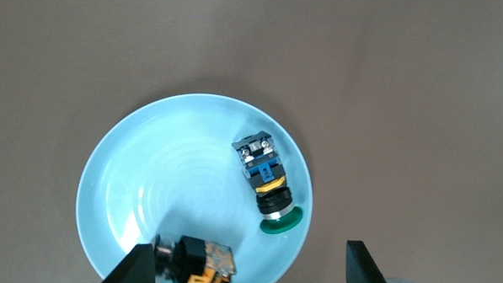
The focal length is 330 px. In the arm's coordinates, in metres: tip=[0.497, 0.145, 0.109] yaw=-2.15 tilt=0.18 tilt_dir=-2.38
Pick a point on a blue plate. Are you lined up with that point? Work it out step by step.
Blue plate: pixel (163, 173)
Spot straight below the gripper: (236, 182)
Error right in the image ~ -0.059 m
Error up in the image ~ 0.012 m
Image right, in the arm's axes = (cos(yaw), sin(yaw)) = (cos(-2.15), sin(-2.15)) = (-0.547, -0.837)
Image up, in the arm's axes = (-sin(yaw), cos(yaw)) = (0.837, -0.547)
Move = error right * image right + error up * image up = -0.059 * (-0.547, -0.837) + 0.012 * (0.837, -0.547) = (0.042, 0.043) m
Target = tip + move = (0.497, 0.145) + (0.042, 0.043) = (0.539, 0.188) m
Length of the move = sqrt(0.042**2 + 0.043**2) = 0.060 m
Lined up (within 0.02 m)? 0.060 >= 0.02, so no
